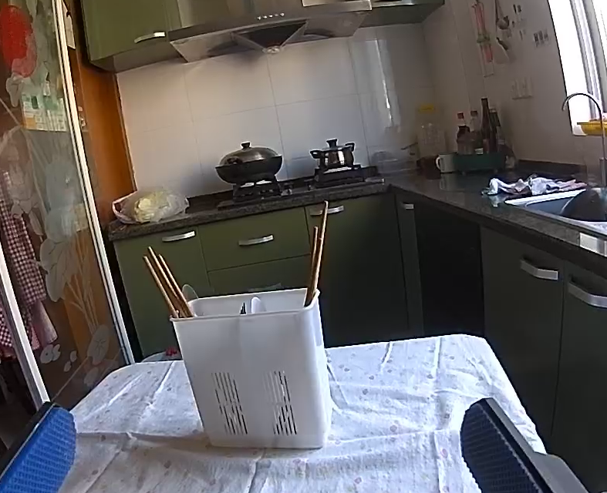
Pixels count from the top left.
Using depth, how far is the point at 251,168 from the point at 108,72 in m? 1.02
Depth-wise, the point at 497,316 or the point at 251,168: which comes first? point at 497,316
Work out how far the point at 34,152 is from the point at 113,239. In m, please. 0.63
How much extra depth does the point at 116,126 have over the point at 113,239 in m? 0.36
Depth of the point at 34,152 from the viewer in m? 1.45
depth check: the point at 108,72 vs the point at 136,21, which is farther point at 108,72
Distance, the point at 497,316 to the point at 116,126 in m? 2.09
